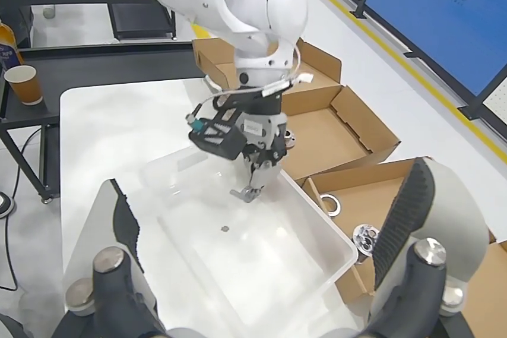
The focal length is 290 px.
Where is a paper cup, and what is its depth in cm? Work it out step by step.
Location: (22, 76)
Opposite edges: (17, 65), (28, 104)
Size in the image = √((28 - 17)² + (104 - 65)²) = 41 px
Actual size ≈ 10.8 cm
Distance = focal length · actual size / size in the image = 290 · 10.8 / 41 = 76.4 cm
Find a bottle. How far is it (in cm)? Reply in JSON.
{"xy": [1, 35], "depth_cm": 72.9}
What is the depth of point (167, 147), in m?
0.540
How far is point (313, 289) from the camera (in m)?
0.440
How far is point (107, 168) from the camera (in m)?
0.487
